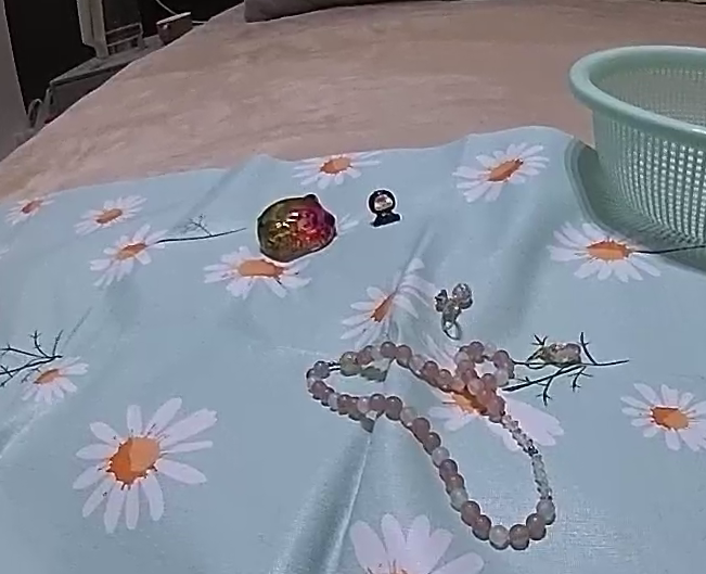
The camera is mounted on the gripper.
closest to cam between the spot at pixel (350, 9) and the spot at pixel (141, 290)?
the spot at pixel (141, 290)
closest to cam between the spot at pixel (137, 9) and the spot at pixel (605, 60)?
the spot at pixel (605, 60)
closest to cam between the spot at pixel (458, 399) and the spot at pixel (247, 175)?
the spot at pixel (458, 399)
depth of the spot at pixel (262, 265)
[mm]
376 mm
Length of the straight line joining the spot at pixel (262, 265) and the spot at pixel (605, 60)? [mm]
251 mm
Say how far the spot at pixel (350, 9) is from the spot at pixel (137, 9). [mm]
746 mm
